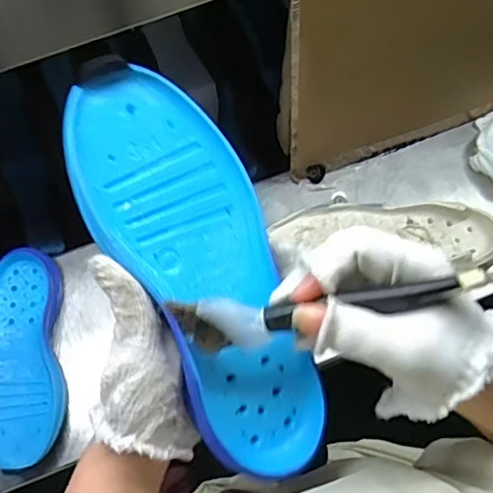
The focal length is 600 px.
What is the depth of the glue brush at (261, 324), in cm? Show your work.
Edges: (175, 318), (486, 281)
Actual size across the line of sight ≈ 16.4 cm
Size in pixels = √((486 - 175)² + (318 - 281)²) = 313 px
Depth = focal length × actual size / size in pixels = 600 × 16.4 / 313 = 31.4 cm
